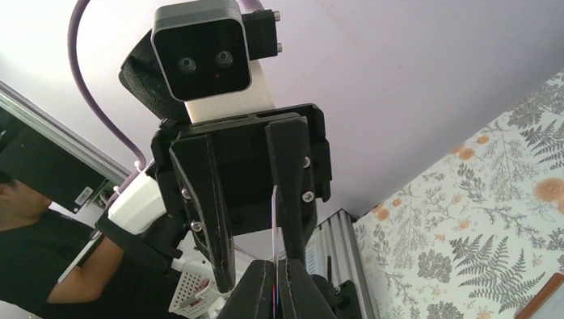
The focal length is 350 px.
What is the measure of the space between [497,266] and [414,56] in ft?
1.288

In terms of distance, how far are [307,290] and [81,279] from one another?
1091mm

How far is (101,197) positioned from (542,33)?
109.0cm

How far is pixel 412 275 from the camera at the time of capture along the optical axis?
0.598m

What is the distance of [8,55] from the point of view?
657mm

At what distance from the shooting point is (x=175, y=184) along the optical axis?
205mm

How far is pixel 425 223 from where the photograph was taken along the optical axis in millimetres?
648

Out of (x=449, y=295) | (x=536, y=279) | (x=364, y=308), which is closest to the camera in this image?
(x=536, y=279)

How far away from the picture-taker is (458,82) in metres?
0.695

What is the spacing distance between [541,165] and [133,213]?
1.999 ft

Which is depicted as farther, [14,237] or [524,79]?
[14,237]

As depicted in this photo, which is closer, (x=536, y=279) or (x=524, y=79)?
(x=536, y=279)

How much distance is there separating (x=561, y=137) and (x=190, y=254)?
0.603 metres

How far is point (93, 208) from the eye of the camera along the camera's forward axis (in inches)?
40.01

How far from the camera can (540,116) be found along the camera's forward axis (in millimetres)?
604

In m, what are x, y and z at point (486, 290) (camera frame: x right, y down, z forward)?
(0.286, 0.184, 0.494)

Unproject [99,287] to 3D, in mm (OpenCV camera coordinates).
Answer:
(-520, 364, 977)

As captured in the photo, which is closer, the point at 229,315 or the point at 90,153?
the point at 229,315

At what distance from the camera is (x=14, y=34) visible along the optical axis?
2.082 feet

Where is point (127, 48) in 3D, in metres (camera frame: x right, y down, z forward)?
(-0.295, -0.211, 0.647)

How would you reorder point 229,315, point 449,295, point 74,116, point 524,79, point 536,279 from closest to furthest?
point 229,315 → point 536,279 → point 449,295 → point 524,79 → point 74,116

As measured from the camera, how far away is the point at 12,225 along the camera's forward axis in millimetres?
1084

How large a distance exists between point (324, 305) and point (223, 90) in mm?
137
